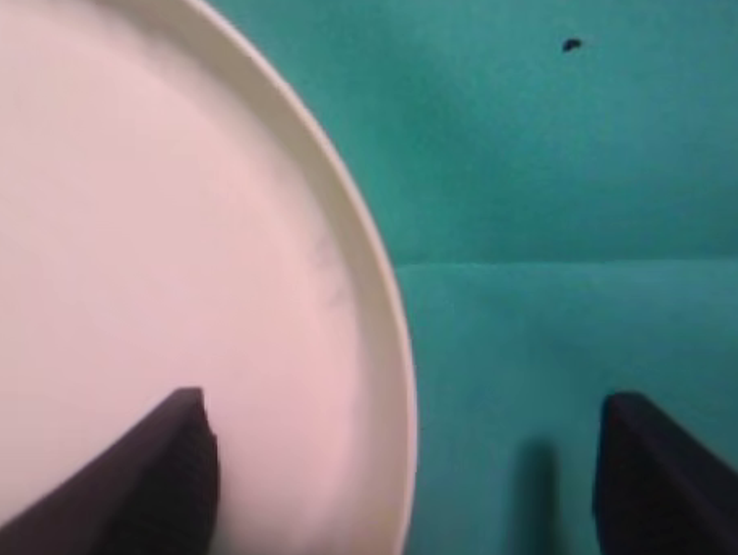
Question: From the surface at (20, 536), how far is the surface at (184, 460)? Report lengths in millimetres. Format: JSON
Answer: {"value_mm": 25}

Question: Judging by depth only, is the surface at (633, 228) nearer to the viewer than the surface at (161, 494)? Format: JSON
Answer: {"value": false}

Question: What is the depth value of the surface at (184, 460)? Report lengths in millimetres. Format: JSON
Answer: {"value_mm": 103}

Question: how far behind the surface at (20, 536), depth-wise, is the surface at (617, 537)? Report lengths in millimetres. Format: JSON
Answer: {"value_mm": 29}

